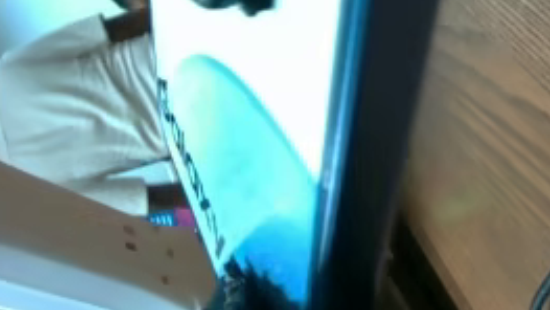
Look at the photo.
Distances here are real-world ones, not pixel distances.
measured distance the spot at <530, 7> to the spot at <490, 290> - 7 inches
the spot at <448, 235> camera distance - 15 inches
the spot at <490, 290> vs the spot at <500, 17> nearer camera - the spot at <500, 17>
